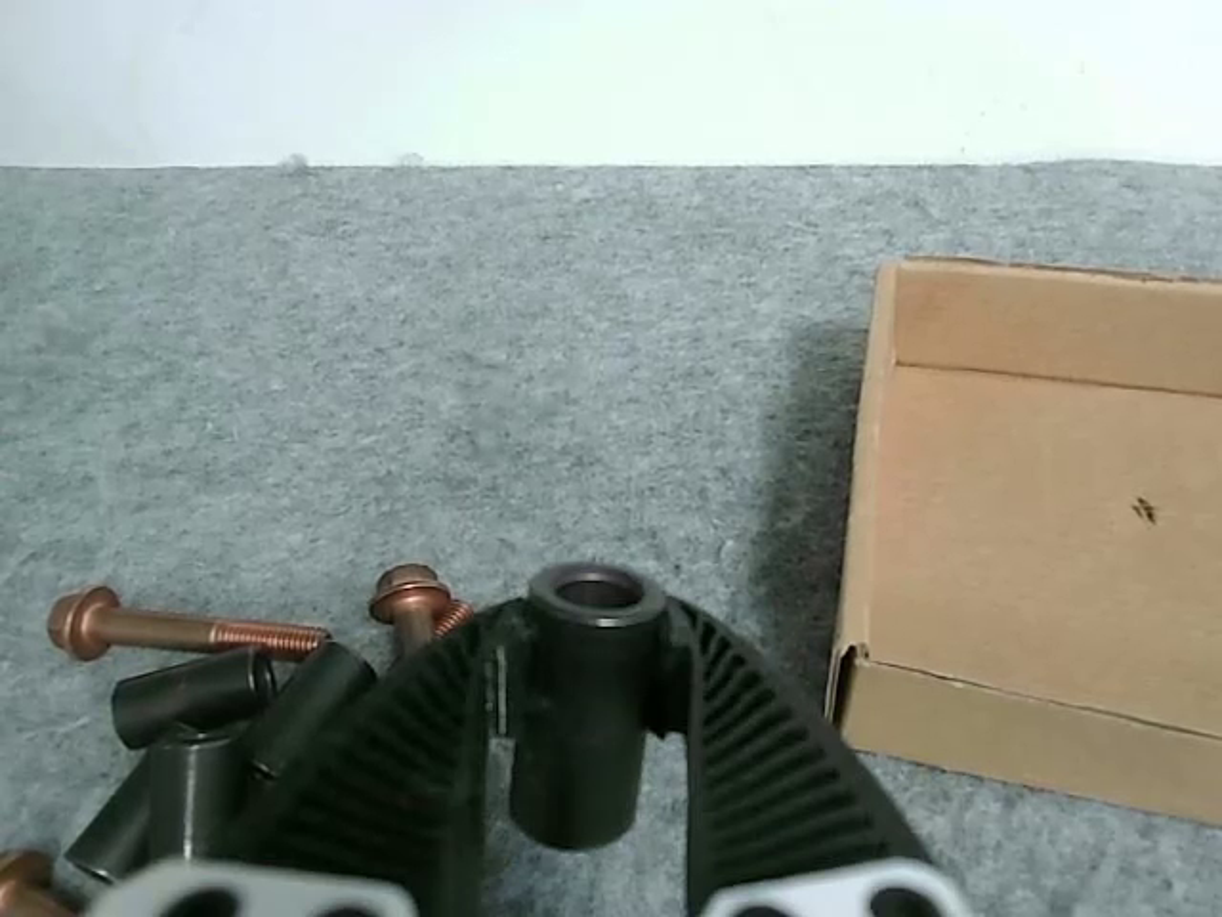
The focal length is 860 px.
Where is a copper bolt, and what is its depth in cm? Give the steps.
Location: (86, 621)
Edges: (48, 623), (285, 623)
Span in the image = 285 - 48 = 237 px
Actual span: about 6.1 cm
Depth = focal length * actual span / span in the image = 860 * 6.1 / 237 = 22.1 cm
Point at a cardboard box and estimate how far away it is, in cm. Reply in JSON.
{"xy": [1028, 635], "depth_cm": 21.9}
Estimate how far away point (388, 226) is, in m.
0.40
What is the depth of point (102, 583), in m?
0.25
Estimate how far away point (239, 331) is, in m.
0.34
